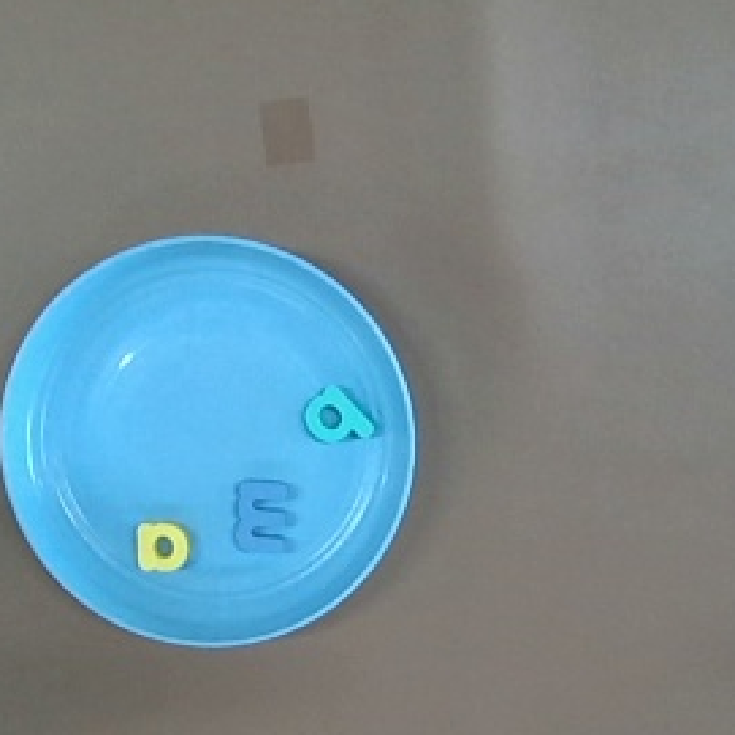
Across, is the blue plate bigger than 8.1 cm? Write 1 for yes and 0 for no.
1
